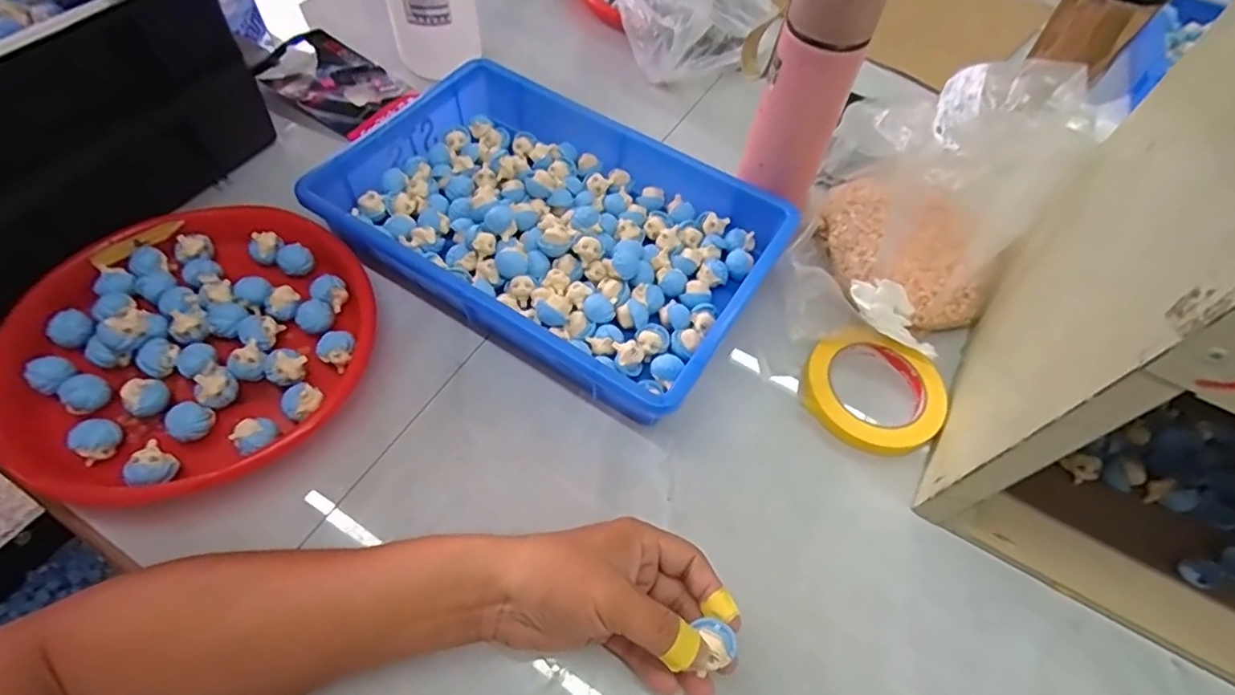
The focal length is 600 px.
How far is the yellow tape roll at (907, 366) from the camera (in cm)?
49.1
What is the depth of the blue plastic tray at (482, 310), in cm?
53.5
